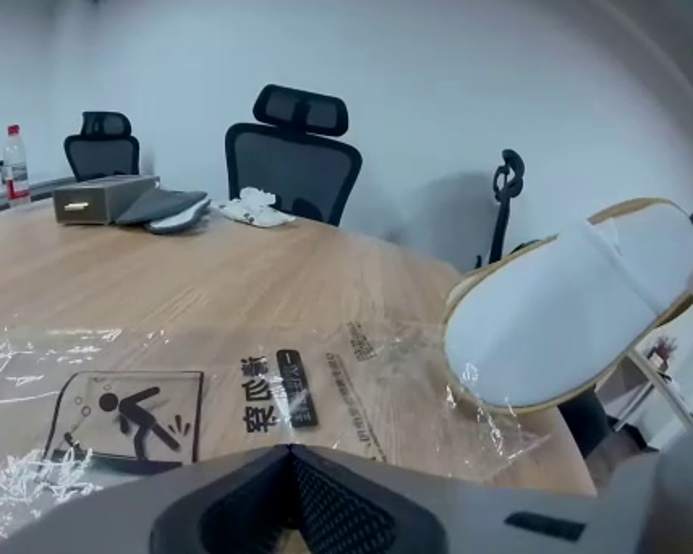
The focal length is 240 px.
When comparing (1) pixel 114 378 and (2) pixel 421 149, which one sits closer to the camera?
(1) pixel 114 378

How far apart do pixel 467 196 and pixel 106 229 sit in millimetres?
1557

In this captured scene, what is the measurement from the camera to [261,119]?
86.3cm

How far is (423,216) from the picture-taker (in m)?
1.432

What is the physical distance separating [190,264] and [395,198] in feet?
4.324

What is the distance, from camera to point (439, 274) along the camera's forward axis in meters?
0.535

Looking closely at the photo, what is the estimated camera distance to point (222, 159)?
1396 mm

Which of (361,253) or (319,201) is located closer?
(361,253)

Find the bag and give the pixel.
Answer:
[151,405]

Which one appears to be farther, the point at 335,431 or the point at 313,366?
the point at 313,366

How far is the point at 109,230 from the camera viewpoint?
0.282 m

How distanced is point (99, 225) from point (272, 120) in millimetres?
799

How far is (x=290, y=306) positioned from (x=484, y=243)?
1.515 m

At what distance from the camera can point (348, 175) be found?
3.364ft

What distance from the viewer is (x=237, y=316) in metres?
0.188

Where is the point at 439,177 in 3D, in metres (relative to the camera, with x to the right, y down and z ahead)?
(0.516, -0.548, 1.354)

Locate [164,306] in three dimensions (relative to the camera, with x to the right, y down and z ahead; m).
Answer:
(-0.152, 0.020, 0.168)

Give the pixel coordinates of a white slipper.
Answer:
(572, 313)

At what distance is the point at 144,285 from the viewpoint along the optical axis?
0.186m
